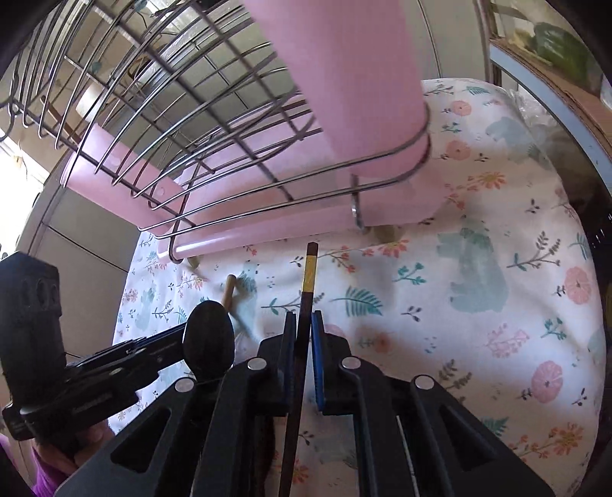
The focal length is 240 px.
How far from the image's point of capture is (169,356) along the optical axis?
0.119 metres

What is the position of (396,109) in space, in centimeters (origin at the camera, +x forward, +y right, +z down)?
(7.5, 3.7, -6.1)

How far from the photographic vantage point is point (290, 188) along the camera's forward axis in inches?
5.66

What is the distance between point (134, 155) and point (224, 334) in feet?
0.563

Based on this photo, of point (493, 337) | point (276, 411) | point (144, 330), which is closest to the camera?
point (276, 411)

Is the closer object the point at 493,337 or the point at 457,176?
the point at 493,337

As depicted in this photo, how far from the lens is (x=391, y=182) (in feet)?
0.367

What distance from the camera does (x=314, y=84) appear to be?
0.072 m

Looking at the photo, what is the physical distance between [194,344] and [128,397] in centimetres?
5.6

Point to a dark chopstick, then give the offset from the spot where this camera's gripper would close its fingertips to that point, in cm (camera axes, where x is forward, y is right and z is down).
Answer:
(302, 325), offset (-1.5, -0.2, -0.4)

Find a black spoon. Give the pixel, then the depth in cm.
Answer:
(209,340), 13.6 cm

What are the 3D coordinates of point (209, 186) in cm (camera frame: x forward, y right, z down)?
(20.6, -9.1, -7.1)

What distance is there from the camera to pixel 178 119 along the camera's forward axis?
85.4 cm

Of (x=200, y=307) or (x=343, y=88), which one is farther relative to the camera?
(x=200, y=307)

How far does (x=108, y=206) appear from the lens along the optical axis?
0.504 ft

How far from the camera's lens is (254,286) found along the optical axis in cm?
17.3

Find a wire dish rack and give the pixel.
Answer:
(184, 126)

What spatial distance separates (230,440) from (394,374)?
0.093 m

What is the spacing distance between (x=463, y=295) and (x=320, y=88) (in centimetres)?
12.2

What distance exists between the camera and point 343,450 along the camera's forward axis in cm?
9.7
